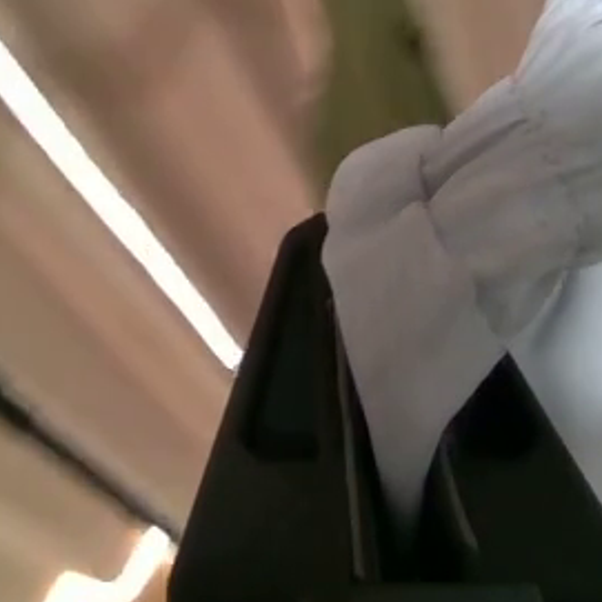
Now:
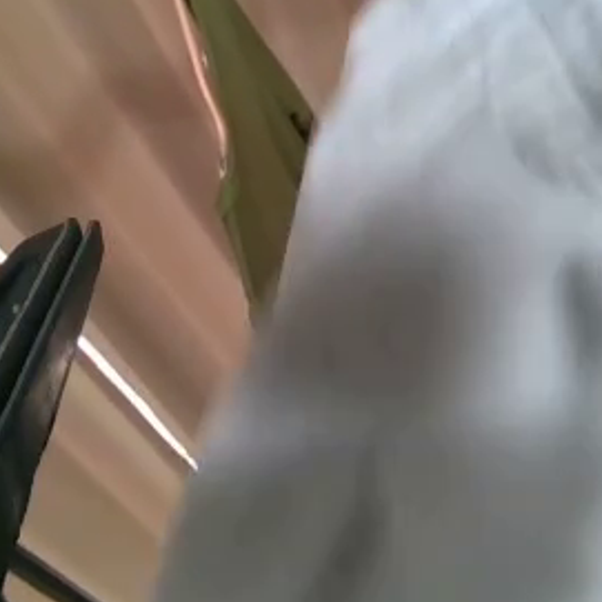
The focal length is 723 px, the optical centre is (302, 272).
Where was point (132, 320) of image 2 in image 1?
[195, 230]
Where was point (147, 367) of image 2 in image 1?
[207, 278]
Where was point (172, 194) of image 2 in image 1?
[246, 101]
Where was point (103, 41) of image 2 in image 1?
out of view
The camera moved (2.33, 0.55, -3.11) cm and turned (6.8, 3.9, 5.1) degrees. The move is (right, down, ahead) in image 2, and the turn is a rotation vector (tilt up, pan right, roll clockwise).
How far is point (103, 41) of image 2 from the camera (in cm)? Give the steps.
In image 1: out of view, so can't triangulate
Estimated depth ≈ 71.0 cm
